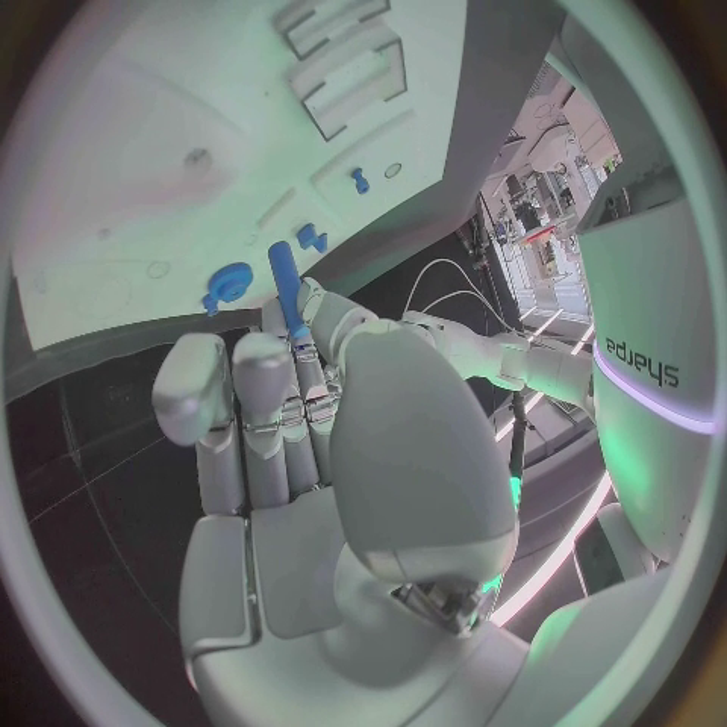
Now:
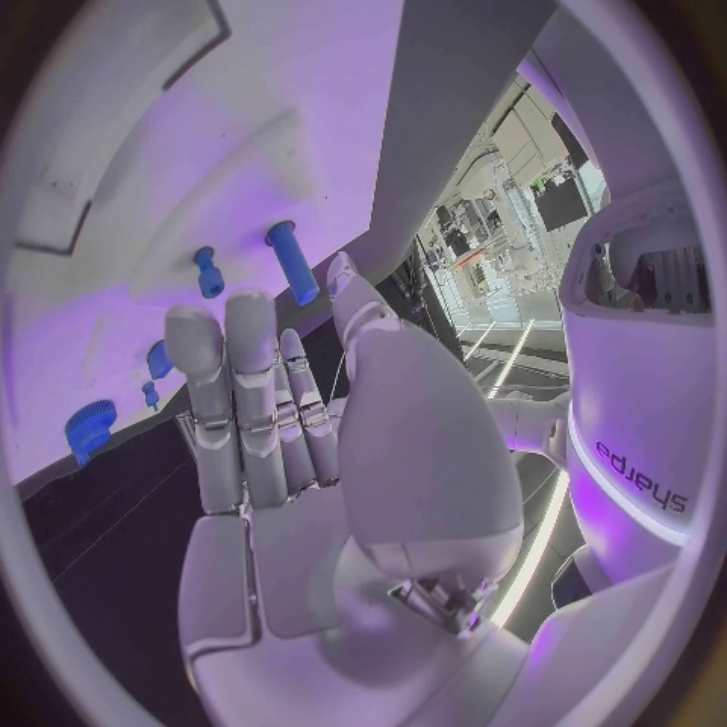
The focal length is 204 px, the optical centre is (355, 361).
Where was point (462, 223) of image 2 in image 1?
[534, 196]
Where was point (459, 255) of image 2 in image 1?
[529, 230]
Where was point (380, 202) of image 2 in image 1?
[450, 160]
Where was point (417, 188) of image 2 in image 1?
[476, 152]
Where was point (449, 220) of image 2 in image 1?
[519, 191]
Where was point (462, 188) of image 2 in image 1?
[533, 159]
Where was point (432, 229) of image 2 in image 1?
[501, 199]
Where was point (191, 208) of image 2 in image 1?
[360, 145]
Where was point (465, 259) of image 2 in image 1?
[534, 235]
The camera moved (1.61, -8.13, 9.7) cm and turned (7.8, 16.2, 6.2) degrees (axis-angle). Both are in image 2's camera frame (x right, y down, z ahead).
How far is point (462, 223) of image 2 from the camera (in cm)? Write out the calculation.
Same point in image 1: (534, 196)
Lens distortion: too large to triangulate
Estimated depth ≈ 266.0 cm
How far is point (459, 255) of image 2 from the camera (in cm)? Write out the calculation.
Same point in image 1: (529, 230)
Lens distortion: too large to triangulate
Estimated depth ≈ 272.6 cm
